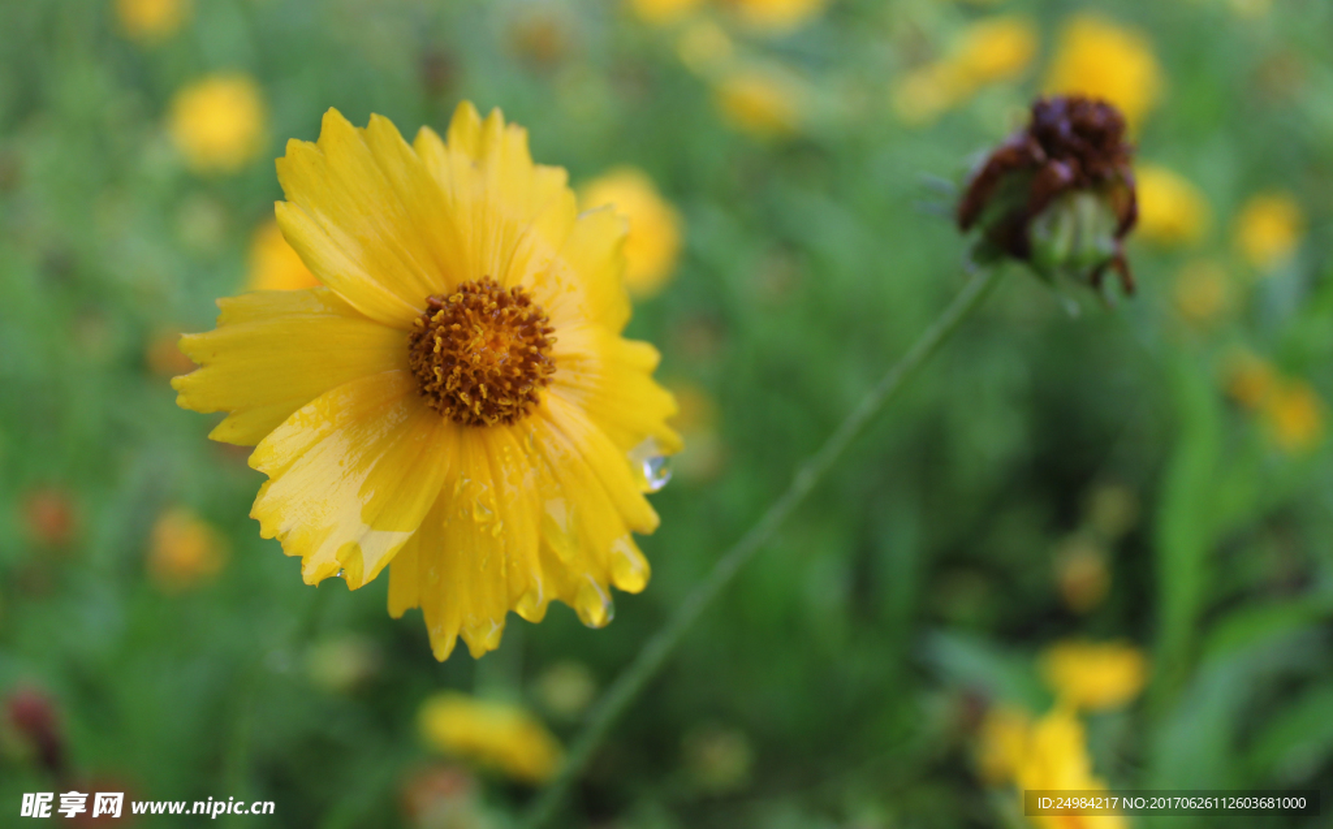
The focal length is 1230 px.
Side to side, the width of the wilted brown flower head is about 1.7 cm.
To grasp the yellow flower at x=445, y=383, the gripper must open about 4.7 cm.
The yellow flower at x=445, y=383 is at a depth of 10.9 cm.
